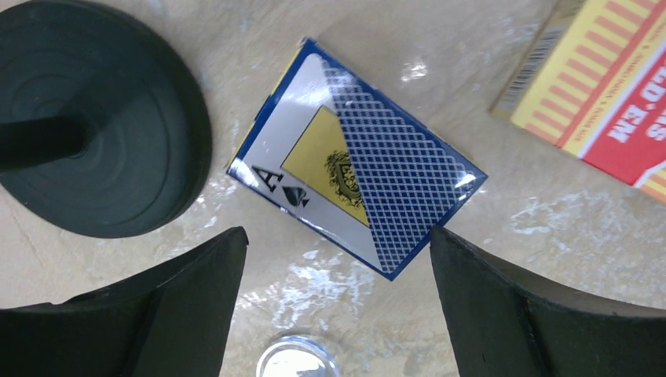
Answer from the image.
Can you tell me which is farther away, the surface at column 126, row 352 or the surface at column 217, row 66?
surface at column 217, row 66
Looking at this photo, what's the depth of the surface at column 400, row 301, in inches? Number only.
7.3
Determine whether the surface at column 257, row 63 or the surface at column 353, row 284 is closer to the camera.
surface at column 257, row 63
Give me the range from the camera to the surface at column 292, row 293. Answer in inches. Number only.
7.5
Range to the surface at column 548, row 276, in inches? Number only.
6.9
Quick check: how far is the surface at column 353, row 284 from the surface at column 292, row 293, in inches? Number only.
1.4
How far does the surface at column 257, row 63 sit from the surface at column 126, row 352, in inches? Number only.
4.8
